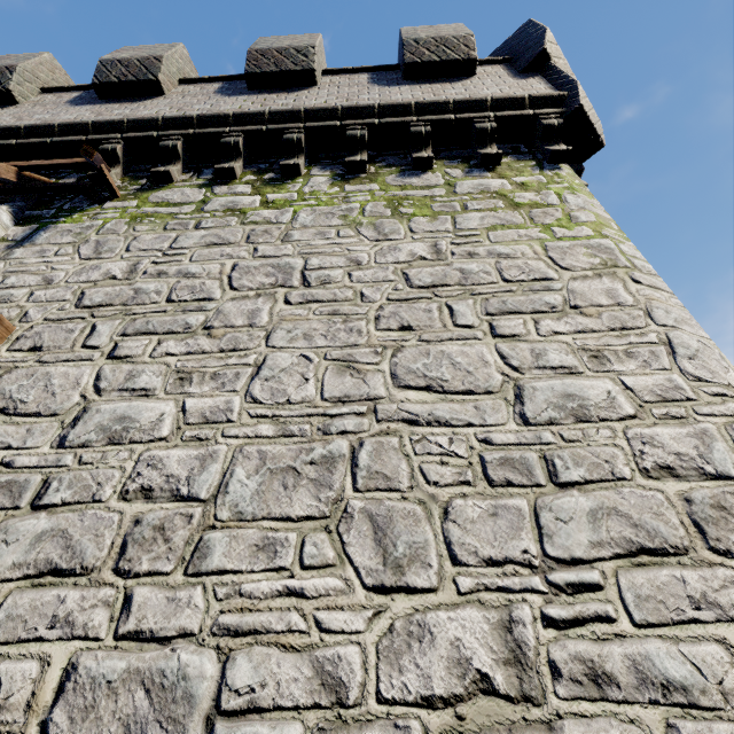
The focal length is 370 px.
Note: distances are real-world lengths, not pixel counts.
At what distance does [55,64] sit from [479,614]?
12.7 metres

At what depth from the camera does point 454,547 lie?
2.19 m

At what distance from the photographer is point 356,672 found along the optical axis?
6.07 ft

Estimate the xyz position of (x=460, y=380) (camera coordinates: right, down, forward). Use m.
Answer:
(0.76, 0.11, 2.98)

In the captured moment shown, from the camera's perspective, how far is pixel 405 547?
2207 mm

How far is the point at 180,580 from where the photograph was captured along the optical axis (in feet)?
7.07

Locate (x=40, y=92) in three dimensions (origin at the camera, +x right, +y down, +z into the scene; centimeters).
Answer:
(-694, -584, 780)

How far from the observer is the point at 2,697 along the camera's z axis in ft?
6.10

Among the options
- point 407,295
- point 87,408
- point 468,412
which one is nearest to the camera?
point 468,412

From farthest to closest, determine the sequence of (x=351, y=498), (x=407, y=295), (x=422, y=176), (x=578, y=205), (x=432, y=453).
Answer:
(x=422, y=176) > (x=578, y=205) > (x=407, y=295) > (x=432, y=453) > (x=351, y=498)

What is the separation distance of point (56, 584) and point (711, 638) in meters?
3.60

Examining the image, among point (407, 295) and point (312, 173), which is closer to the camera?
point (407, 295)

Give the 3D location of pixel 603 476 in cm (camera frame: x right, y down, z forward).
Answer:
(156, 72, 242)

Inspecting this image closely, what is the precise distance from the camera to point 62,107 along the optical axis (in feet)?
23.1

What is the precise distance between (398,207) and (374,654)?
4.68 m

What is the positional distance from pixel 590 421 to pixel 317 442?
6.57 ft

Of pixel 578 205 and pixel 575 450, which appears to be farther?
pixel 578 205

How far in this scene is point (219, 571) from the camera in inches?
85.7

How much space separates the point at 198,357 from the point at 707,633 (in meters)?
3.83

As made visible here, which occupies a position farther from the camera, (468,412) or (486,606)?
(468,412)

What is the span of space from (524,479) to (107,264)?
16.2 feet

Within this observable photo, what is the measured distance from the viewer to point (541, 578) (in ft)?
6.78

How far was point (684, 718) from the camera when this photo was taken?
5.53ft
